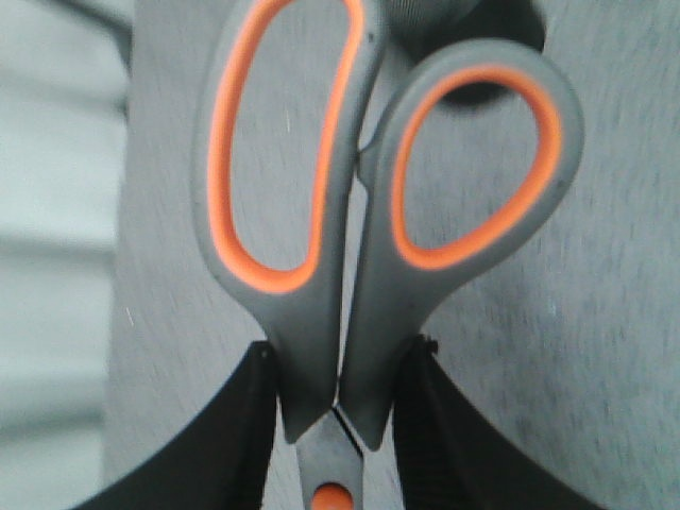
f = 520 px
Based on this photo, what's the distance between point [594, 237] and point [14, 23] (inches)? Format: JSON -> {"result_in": 20.2}
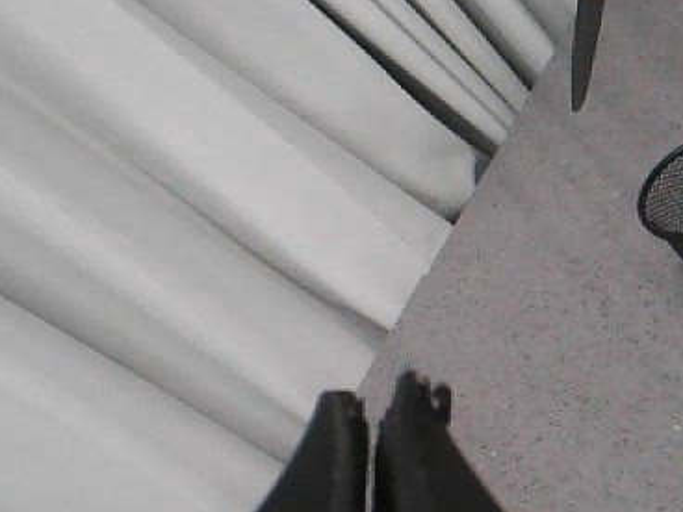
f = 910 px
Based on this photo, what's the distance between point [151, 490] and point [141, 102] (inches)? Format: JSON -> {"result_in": 11.9}
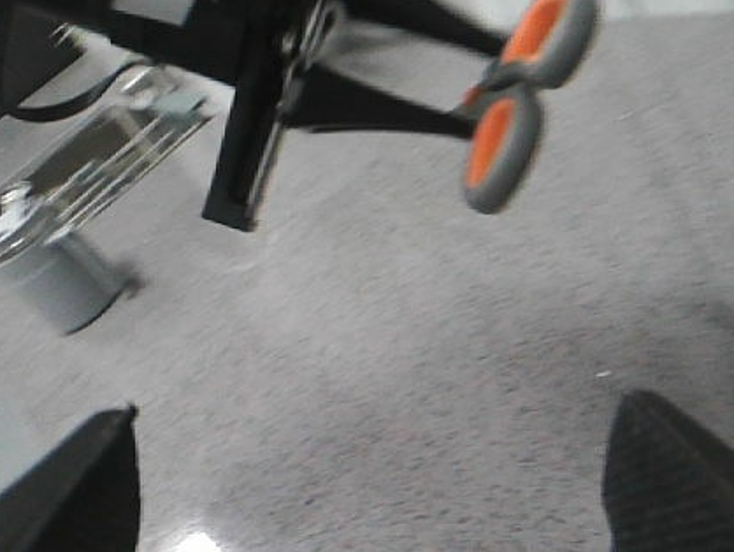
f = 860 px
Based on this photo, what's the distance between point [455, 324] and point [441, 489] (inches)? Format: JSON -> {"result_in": 5.1}
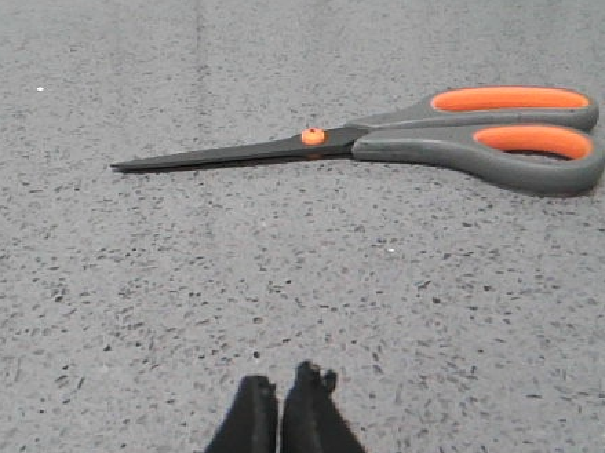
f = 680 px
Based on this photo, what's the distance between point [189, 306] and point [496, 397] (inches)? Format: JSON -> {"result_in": 3.5}
